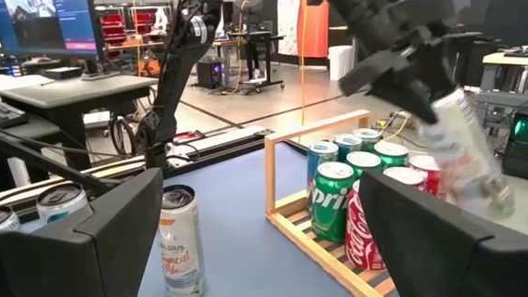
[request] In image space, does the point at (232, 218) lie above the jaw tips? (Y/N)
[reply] N.
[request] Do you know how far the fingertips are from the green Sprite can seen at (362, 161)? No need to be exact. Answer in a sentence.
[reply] From the end effector fingertips to the green Sprite can seen at (362, 161) it is 44 cm.
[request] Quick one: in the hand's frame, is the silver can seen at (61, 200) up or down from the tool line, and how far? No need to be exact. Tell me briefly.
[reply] The gripper should go 16 cm down.
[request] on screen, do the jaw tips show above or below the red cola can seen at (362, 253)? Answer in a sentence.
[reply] The jaw tips appear above the red cola can seen at (362, 253) in the image.
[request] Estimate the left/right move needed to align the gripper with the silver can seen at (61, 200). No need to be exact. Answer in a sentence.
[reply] The lateral shift required before the jaws line up with the silver can seen at (61, 200) is 24 cm left.
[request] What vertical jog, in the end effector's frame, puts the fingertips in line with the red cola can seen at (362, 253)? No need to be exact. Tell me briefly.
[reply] It's 26 cm down.
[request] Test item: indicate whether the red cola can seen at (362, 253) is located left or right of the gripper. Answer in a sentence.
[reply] Horizontally, the red cola can seen at (362, 253) is offset from the gripper to the right.
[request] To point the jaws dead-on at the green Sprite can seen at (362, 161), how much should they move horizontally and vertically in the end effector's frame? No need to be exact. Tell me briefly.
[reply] Move the gripper 20 cm right and 16 cm down.
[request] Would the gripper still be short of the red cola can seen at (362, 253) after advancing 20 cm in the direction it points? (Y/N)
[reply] Y.
